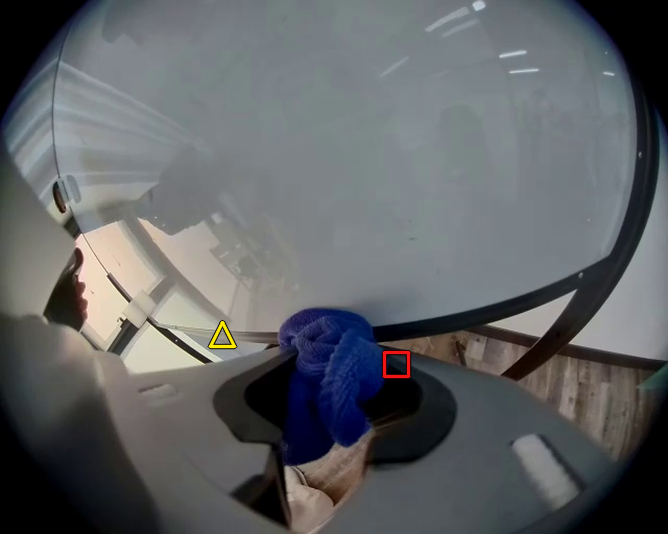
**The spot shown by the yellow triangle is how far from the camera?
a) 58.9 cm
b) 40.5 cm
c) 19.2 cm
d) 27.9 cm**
c

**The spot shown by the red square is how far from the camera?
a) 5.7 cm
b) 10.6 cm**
a

